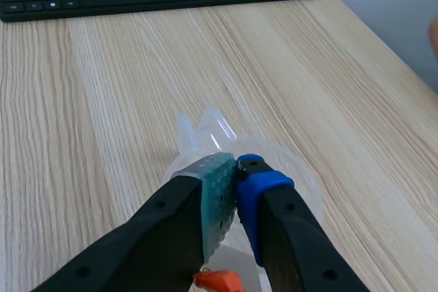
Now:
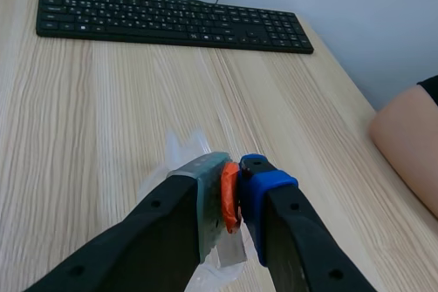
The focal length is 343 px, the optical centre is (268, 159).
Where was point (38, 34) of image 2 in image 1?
[3, 20]
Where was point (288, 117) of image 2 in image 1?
[302, 73]
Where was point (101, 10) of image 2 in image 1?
out of view
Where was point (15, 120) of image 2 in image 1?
out of view
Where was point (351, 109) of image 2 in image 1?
[368, 54]
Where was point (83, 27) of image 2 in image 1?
[52, 4]
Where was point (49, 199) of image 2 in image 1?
[55, 209]
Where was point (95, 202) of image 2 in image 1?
[108, 205]
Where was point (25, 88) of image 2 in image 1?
[2, 85]
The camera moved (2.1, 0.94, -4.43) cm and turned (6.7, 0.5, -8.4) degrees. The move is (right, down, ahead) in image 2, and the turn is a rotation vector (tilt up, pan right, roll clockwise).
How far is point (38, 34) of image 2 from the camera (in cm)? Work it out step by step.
Match in image 1: (3, 20)
Lens distortion: too large to triangulate
Depth ≈ 43.4 cm
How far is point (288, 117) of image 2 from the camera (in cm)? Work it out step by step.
Match in image 1: (302, 73)
Lens distortion: small
Without the rotation = (302, 73) rotated by (-6.7, -0.5, 8.4) degrees = (307, 120)
Parallax in x = 307 − 288 = 19 px
Pixels from centre = 307 − 268 = 39 px
Depth = (focal length × move right − pixels from centre × move ahead) ÷ parallax = (343 × 2.1 − 39 × (-4.43)) ÷ 19 = (720.3 − (-172.77)) ÷ 19 = 893.07 ÷ 19 = 47.0 cm
